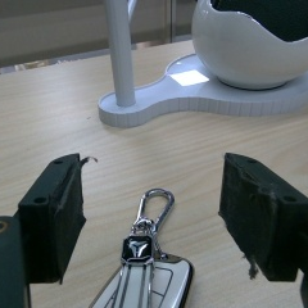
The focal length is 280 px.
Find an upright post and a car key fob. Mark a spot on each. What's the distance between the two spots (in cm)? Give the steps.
Upright post: at (119, 51), depth ≈ 25.5 cm
Car key fob: at (141, 272), depth ≈ 12.9 cm
Difference in the image plane ≈ 14.9 cm
Depth difference = 25.5 - 12.9 = 12.6 cm
Distance = √(difference in the image plane² + depth difference²) = √(14.9² + 12.6²) = 19.5 cm
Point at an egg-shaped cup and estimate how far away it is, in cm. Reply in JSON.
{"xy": [260, 44], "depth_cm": 23.9}
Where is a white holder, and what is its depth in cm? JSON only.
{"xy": [208, 97], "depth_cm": 28.4}
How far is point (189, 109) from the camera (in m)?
0.293
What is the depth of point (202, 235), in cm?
17.0
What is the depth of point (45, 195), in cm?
7.3
